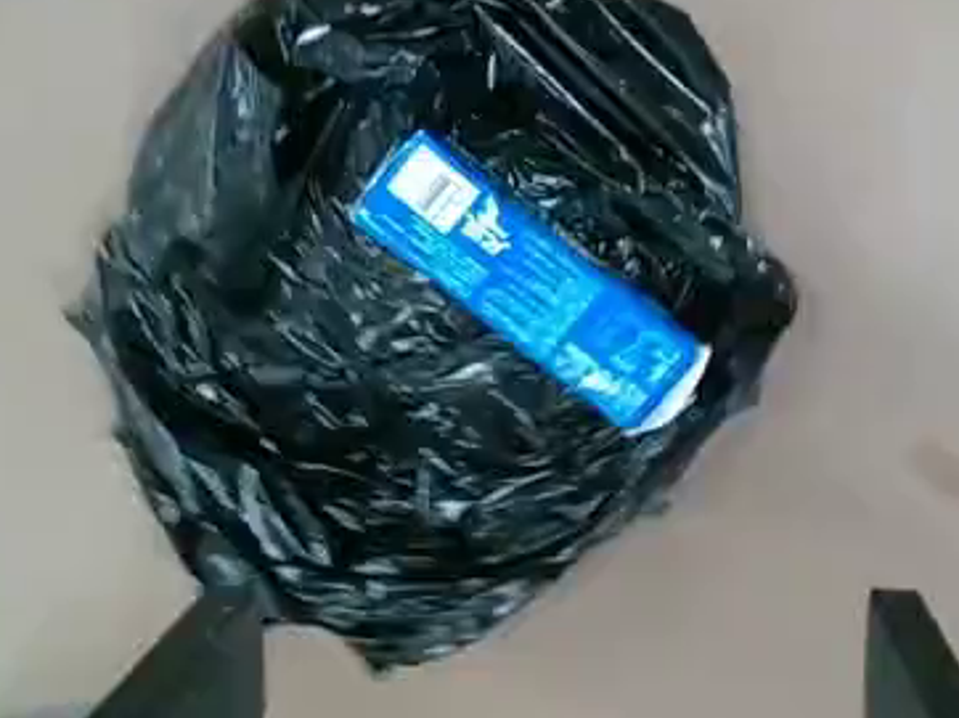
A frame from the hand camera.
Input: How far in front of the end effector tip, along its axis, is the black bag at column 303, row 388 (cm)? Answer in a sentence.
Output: The approach depth from the fingertips to the black bag at column 303, row 388 is about 40.0 centimeters.
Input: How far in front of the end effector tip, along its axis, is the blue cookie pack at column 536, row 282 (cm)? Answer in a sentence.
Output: The approach depth from the fingertips to the blue cookie pack at column 536, row 282 is about 33.6 centimeters.
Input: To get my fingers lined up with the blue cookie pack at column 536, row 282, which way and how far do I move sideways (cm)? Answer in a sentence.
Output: The horizontal offset in the image from the tool tip to the blue cookie pack at column 536, row 282 is 3.9 centimeters left.
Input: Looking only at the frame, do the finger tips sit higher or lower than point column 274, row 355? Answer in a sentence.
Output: The finger tips are lower in the frame.
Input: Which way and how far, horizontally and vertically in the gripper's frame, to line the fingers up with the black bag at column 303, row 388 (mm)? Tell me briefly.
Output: You'd move 175 millimeters left and 65 millimeters down.
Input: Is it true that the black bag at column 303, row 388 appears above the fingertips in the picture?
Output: Yes.
